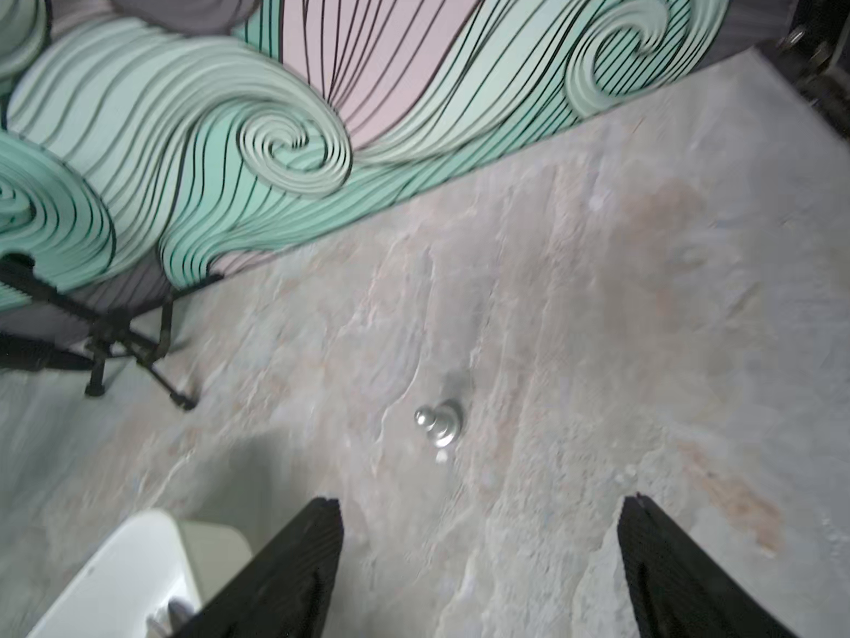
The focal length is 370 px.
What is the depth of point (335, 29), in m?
0.314
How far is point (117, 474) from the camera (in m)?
0.376
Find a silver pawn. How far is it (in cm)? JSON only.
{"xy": [439, 423], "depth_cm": 25.0}
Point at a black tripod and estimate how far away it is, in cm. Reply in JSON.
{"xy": [122, 335], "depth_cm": 37.9}
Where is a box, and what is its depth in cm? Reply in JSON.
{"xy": [128, 568], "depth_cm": 27.9}
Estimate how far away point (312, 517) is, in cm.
8.8
